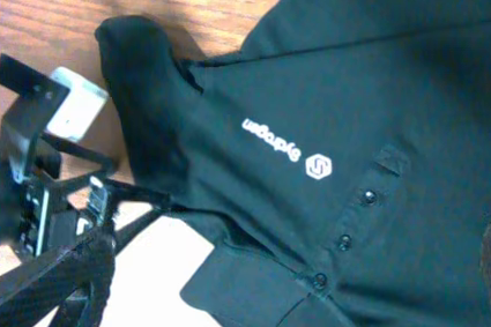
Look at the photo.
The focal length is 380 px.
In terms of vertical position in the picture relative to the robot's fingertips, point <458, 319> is further down.
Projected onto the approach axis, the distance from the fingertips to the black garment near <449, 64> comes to 27 cm.
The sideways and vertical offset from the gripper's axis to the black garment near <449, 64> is 15 cm to the right and 3 cm down.
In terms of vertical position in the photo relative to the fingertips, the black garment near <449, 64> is further up.
